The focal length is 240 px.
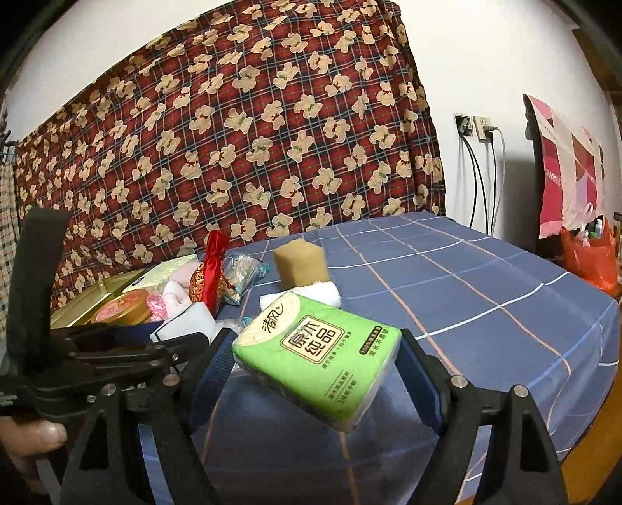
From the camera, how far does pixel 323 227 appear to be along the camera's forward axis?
618mm

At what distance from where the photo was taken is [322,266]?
0.846 feet

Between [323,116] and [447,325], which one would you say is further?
[323,116]

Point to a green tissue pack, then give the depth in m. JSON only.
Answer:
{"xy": [319, 357], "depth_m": 0.092}

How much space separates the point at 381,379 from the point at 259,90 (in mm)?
651

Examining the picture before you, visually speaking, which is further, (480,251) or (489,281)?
(480,251)

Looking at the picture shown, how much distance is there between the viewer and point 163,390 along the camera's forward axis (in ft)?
0.206

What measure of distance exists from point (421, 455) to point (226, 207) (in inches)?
24.33

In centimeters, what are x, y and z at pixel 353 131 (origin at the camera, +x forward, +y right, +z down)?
(52.7, 10.0, -34.4)

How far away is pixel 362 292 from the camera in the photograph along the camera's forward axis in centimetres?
27.3

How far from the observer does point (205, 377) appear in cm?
7.5

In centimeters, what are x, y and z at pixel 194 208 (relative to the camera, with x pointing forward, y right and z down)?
(55.8, -31.3, -15.6)

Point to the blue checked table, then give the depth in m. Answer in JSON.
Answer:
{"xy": [486, 295], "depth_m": 0.204}

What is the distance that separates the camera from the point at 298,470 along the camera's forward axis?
95 mm

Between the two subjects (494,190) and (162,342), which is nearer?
(162,342)

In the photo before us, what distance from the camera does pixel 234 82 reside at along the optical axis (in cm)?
43.8

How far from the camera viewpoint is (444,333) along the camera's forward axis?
0.175 meters

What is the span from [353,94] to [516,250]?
0.514 meters

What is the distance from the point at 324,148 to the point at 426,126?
0.292 m
